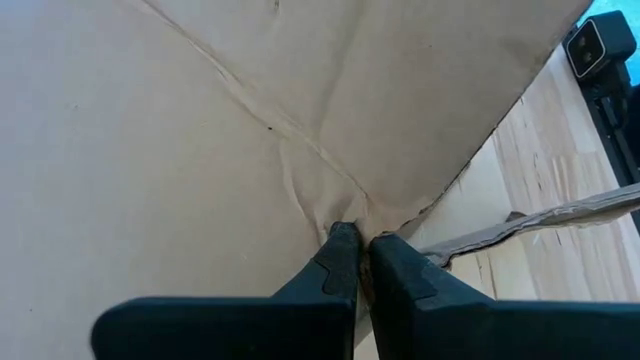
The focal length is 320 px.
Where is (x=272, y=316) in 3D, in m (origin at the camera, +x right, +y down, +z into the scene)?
(-0.005, 0.014, 0.035)

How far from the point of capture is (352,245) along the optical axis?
8.5cm

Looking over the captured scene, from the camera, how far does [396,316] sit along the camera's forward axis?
0.207 ft

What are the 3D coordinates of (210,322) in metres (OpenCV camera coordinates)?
(-0.012, 0.015, 0.035)

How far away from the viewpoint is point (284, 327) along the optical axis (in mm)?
35

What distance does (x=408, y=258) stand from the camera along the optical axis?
0.08 m

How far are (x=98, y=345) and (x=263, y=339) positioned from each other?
1.9 cm

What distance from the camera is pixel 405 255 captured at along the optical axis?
0.257 feet

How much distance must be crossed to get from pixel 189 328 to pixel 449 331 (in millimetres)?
32

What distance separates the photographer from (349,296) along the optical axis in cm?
5.9

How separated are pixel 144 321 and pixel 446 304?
4.7 cm

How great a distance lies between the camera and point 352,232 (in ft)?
0.31

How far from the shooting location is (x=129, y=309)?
0.04 meters

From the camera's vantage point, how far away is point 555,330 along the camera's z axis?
35 millimetres

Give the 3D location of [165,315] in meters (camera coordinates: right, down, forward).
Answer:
(-0.017, 0.014, 0.035)
